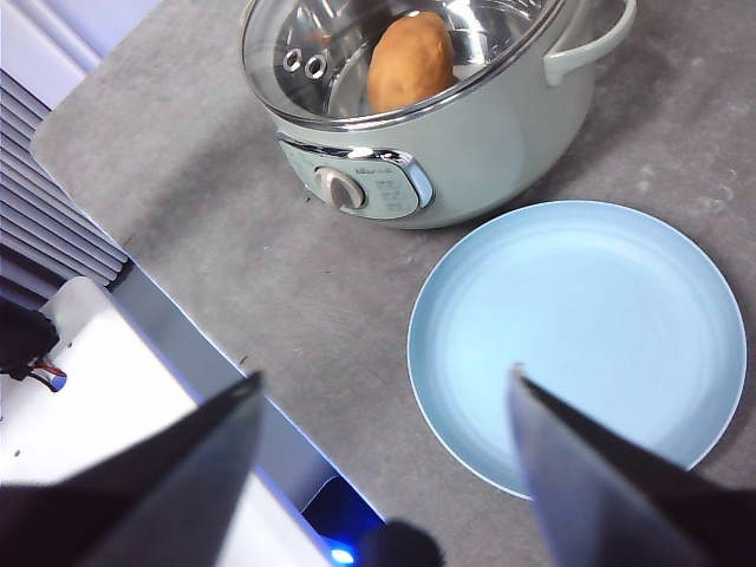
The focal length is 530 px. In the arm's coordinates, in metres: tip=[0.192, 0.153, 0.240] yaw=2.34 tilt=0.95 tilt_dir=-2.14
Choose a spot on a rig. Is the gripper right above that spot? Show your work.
Rig: pixel (143, 391)
Where the gripper would land: (499, 516)
Gap right in the picture: about -0.294 m
Gap up in the picture: about 0.111 m
Picture right, in the arm's axes = (cos(yaw), sin(yaw)) = (cos(2.34), sin(2.34)) = (-0.696, 0.718)
Picture up, in the arm's axes = (-sin(yaw), cos(yaw)) = (-0.718, -0.696)
Move = gap right * picture right + gap up * picture up = -0.294 * (-0.696, 0.718) + 0.111 * (-0.718, -0.696) = (0.125, -0.288) m
Goal = tip + move = (0.192, 0.153) + (0.125, -0.288) = (0.317, -0.135) m
Distance to move = sqrt(0.125^2 + (-0.288)^2) = 0.314 m
Lined up (within 0.02 m)? 0.314 >= 0.02, so no
